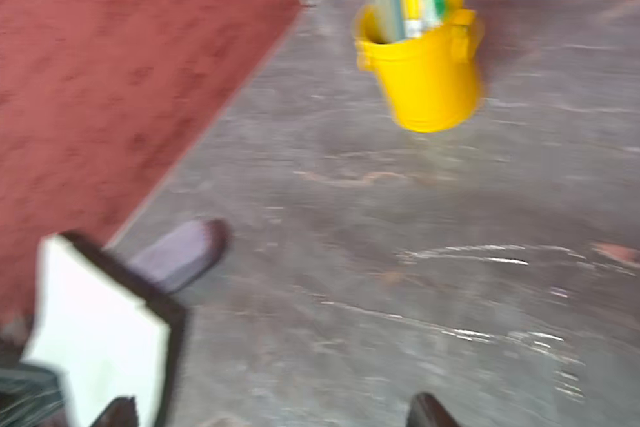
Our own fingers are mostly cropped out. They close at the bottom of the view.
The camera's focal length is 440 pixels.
What's the depth of the yellow pencil bucket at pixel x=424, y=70 in this frame, in meters?
Answer: That's 0.405 meters.
how far sideways is the yellow pencil bucket from the tool tip
Answer in meters.
Answer: Should be 0.146 meters to the right.
